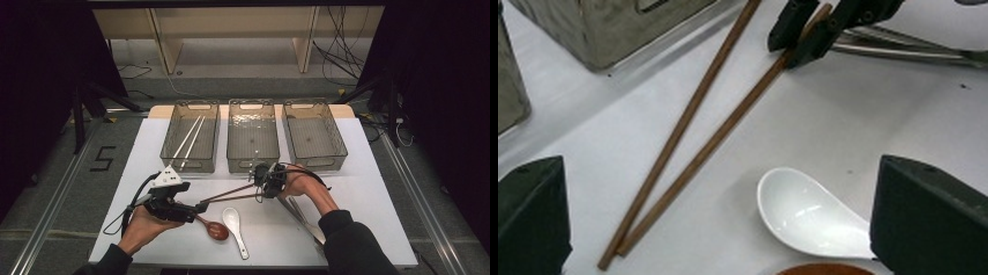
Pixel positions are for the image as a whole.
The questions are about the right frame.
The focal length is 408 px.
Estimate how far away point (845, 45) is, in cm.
29.7
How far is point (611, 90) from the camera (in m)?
0.258
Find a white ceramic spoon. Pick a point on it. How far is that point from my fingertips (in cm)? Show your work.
Where the fingertips would meet: at (723, 177), depth ≈ 11.4 cm
White ceramic spoon: at (807, 214), depth ≈ 21.1 cm
Forward = object depth - fingertip depth = 21.1 - 11.4 = 9.7 cm
Right of the fingertips ≈ 5.2 cm
Down from the fingertips ≈ 2.6 cm
Straight-line distance = √(forward² + right² + down²) = √(9.7² + 5.2² + 2.6²) = 11.3 cm
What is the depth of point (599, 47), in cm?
24.5
